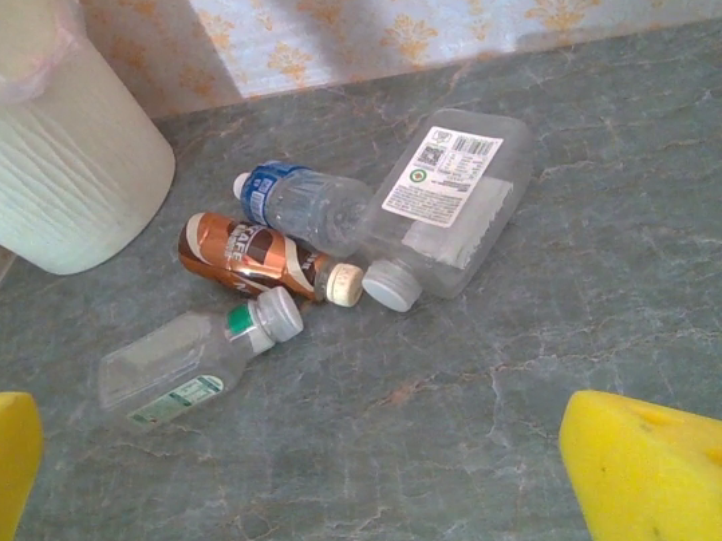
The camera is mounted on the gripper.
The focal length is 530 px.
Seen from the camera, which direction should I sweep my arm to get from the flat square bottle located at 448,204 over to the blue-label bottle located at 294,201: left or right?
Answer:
left
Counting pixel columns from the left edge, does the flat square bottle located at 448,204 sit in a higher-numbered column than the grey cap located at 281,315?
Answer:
yes
